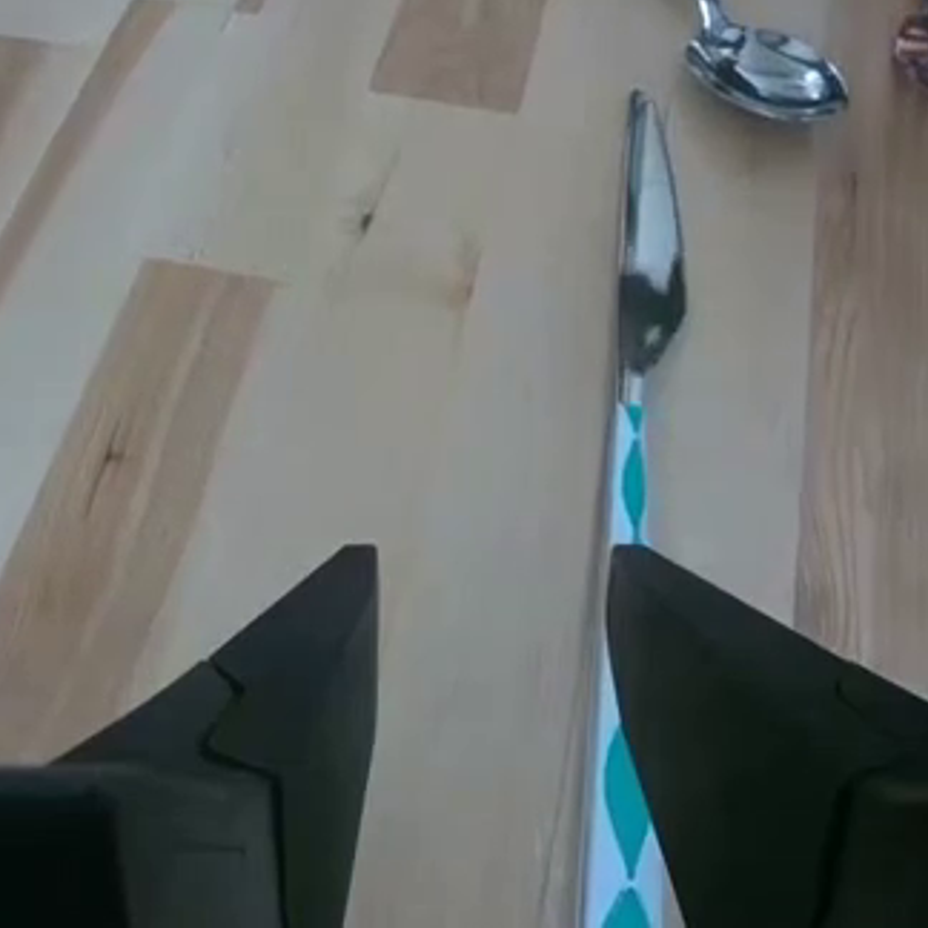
To slide the teal-handled knife located at [651, 282] away from the centre of the photo, which side of it should you push on, right or left? -> Left
Which way does the teal-handled knife located at [651, 282] travel if it's shoved outward, away from the photo's middle, right or left? -> Right
